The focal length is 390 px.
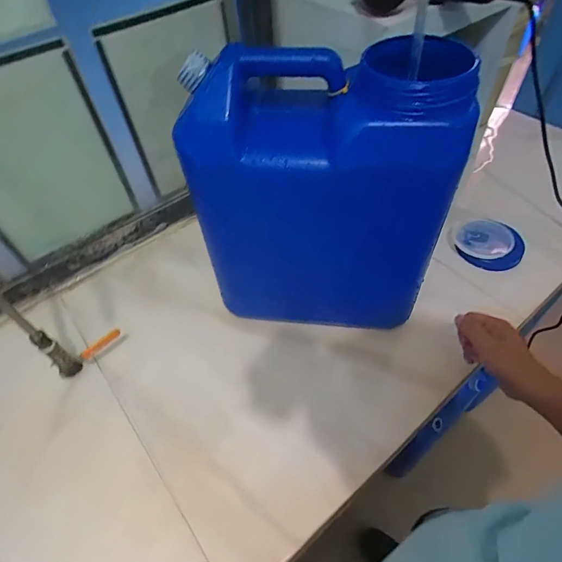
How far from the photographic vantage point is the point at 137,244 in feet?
2.612

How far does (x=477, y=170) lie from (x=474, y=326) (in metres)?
0.526

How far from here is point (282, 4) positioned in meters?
0.728

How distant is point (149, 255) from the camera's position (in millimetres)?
773

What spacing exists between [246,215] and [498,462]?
1226 mm

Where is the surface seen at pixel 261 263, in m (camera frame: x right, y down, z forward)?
(-0.029, -0.025, 0.555)

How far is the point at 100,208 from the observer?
727mm

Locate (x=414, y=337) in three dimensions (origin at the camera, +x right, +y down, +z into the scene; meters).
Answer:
(0.233, 0.098, 0.672)

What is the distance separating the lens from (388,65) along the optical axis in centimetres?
36.5

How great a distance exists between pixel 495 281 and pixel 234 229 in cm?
57.7

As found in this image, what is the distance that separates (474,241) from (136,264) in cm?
65.4

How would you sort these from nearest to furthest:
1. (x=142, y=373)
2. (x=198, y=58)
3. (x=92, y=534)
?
(x=198, y=58) < (x=92, y=534) < (x=142, y=373)

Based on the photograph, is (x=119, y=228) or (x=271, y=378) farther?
(x=119, y=228)

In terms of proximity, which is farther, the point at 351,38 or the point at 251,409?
the point at 351,38

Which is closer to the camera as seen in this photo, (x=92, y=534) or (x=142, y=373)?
(x=92, y=534)

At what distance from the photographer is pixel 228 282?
1.953 feet

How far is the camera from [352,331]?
68.2 cm

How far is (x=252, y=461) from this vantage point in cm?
54.4

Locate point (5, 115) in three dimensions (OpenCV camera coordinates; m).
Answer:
(-0.414, -0.249, 0.581)

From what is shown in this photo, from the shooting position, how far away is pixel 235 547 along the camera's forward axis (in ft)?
1.572

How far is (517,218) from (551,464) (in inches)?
32.46

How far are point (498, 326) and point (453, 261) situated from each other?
28.5 cm

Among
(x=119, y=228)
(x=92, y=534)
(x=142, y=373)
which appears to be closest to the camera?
(x=92, y=534)
